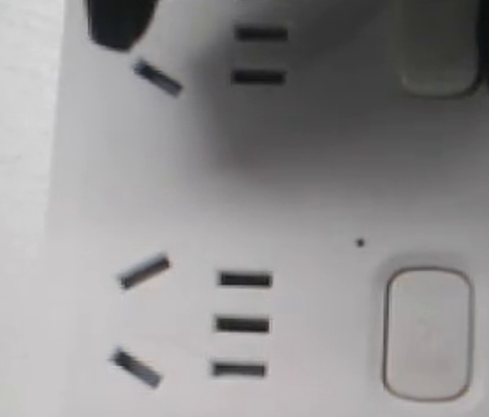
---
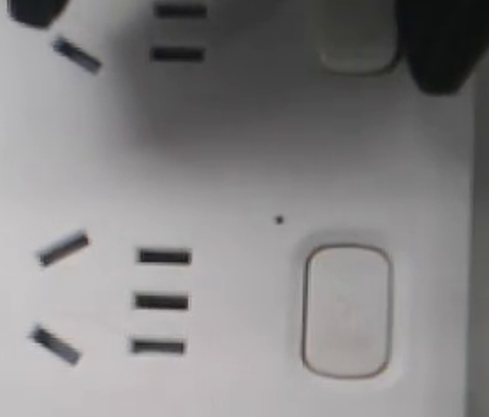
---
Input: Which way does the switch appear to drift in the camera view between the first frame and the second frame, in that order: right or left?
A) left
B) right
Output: A
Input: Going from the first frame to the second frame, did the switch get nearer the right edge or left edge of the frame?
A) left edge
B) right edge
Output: A
